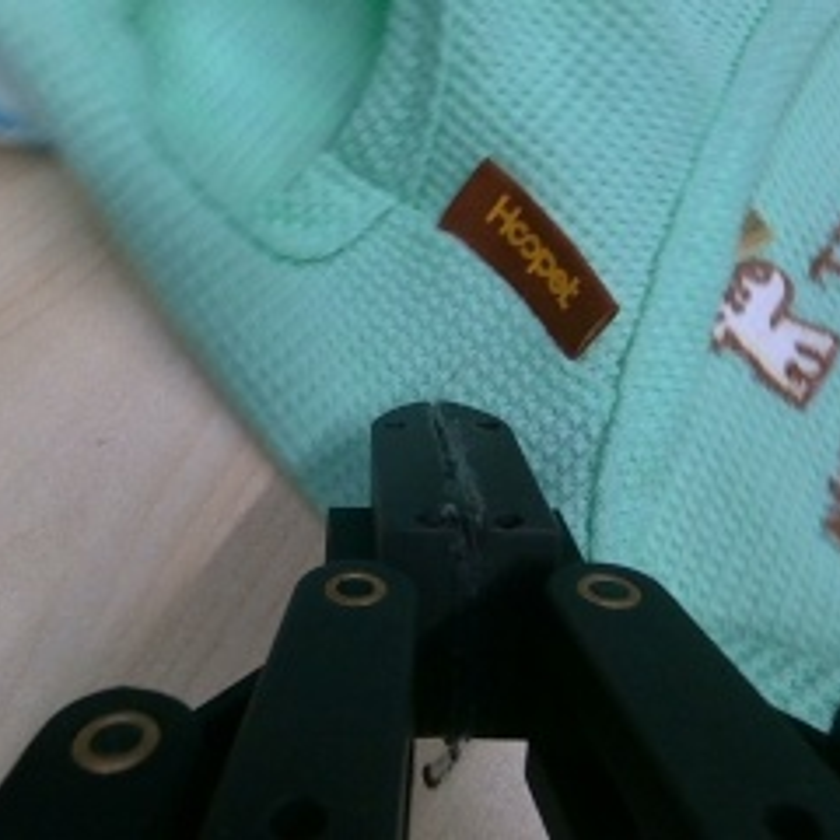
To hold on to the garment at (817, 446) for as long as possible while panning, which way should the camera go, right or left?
Right

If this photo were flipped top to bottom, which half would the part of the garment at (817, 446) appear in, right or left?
Right

